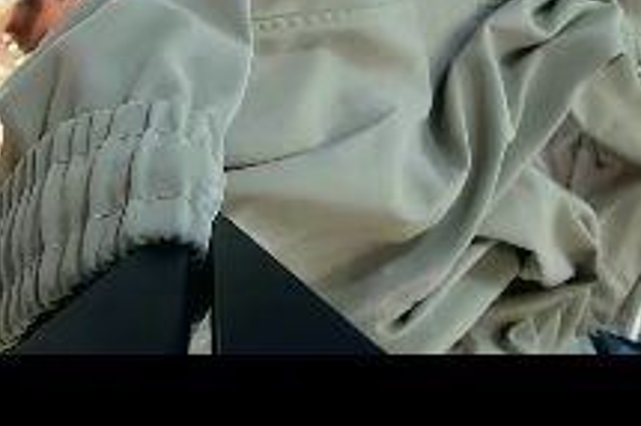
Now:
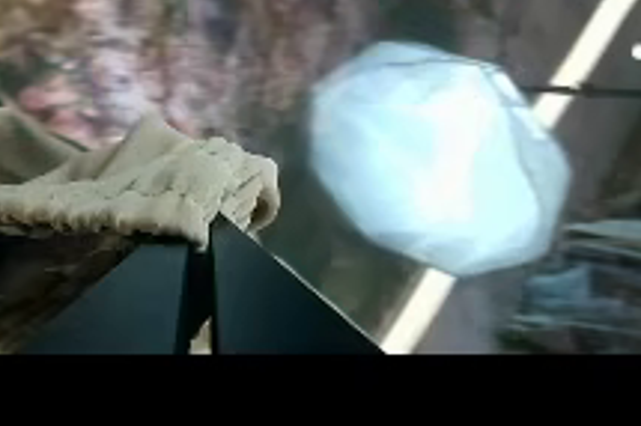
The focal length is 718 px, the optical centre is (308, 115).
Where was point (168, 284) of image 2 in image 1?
on the gripper
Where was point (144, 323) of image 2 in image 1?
on the gripper
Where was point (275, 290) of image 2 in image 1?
on the gripper
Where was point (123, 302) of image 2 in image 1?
on the gripper
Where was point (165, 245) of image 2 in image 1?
on the gripper
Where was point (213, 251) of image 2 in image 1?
on the gripper
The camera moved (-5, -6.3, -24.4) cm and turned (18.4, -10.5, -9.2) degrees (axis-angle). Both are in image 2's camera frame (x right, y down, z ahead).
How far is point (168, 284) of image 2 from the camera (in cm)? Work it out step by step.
Same point in image 1: it moves with the camera, so can't triangulate
Depth ≈ 12.2 cm
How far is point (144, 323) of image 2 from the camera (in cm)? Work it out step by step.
Same point in image 1: it moves with the camera, so can't triangulate
Depth ≈ 10.8 cm
